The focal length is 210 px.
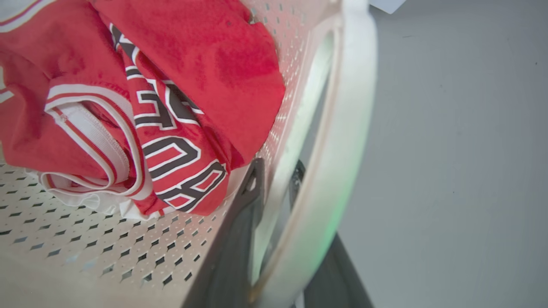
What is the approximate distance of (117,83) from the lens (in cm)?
15.0

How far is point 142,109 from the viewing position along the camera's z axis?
0.459ft

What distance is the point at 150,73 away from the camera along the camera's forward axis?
0.467 feet
